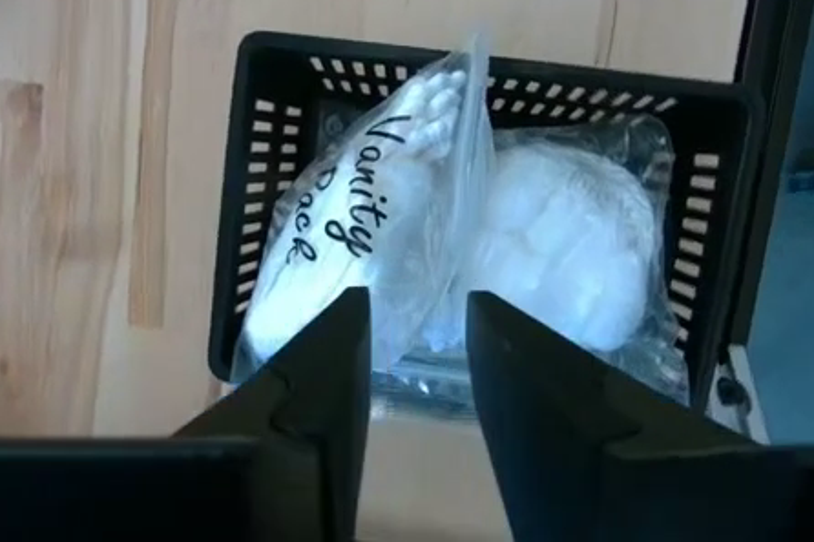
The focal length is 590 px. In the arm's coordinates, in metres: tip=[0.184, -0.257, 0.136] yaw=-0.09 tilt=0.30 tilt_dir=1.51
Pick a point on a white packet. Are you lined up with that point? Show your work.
White packet: at (376, 212)
Spot straight below the gripper: (402, 285)
Error right in the picture ≈ -0.007 m
Error up in the picture ≈ 0.018 m
Picture right, in the arm's axes = (cos(yaw), sin(yaw)) = (cos(-0.09), sin(-0.09)) = (0.996, -0.090)
Picture up, in the arm's axes = (-sin(yaw), cos(yaw)) = (0.090, 0.996)
Move = error right × picture right + error up × picture up = -0.007 × (0.996, -0.090) + 0.018 × (0.090, 0.996) = (-0.005, 0.019) m
Goal = tip + move = (0.184, -0.257) + (-0.005, 0.019) = (0.179, -0.238) m
Distance to move = √((-0.005)² + 0.019²) = 0.01965 m
Lined up (within 0.02 m)? 0.01965 < 0.02, so yes
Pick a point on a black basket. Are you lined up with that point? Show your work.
Black basket: at (307, 77)
Spot straight below the gripper: (402, 285)
Error right in the picture ≈ -0.030 m
Error up in the picture ≈ 0.063 m
Picture right, in the arm's axes = (cos(yaw), sin(yaw)) = (cos(-0.09), sin(-0.09)) = (0.996, -0.090)
Picture up, in the arm's axes = (-sin(yaw), cos(yaw)) = (0.090, 0.996)
Move = error right × picture right + error up × picture up = -0.030 × (0.996, -0.090) + 0.063 × (0.090, 0.996) = (-0.024, 0.065) m
Goal = tip + move = (0.184, -0.257) + (-0.024, 0.065) = (0.160, -0.192) m
Distance to move = √((-0.024)² + 0.065²) = 0.069 m
Lined up (within 0.02 m)? 0.069 ≥ 0.02, so no
